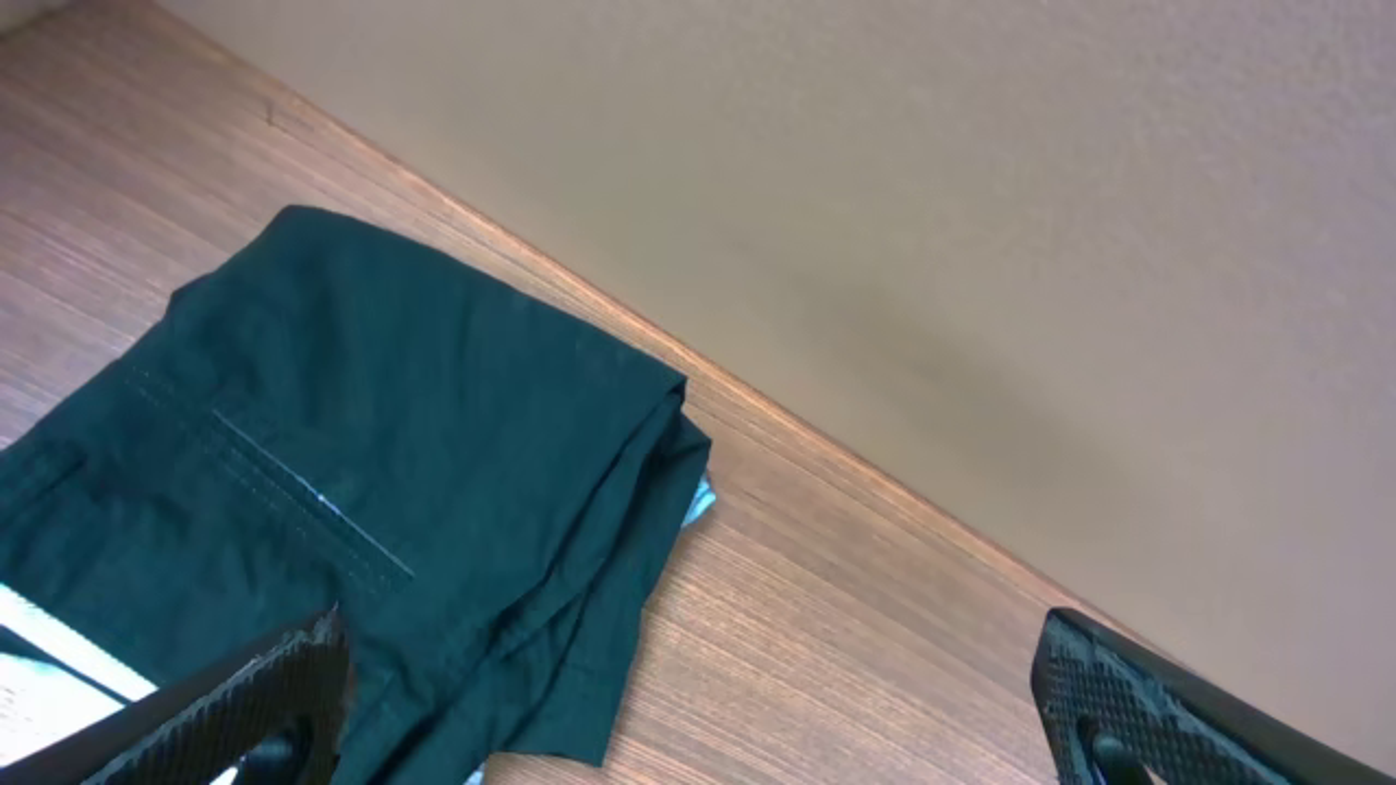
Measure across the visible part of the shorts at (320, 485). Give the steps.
Real span ≈ 28.5 cm
Endpoints: (93, 375), (637, 639)
Apparent span = sqrt((637 - 93)^2 + (639 - 375)^2) = 605 px
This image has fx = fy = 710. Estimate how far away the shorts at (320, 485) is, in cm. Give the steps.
Depth = focal length * real span / apparent span = 710 * 28.5 / 605 = 33.4 cm
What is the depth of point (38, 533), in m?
0.28
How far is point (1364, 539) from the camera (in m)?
0.37
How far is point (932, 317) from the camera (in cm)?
38.2
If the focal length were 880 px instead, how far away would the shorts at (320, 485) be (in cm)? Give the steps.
Depth = focal length * real span / apparent span = 880 * 28.5 / 605 = 41.5 cm
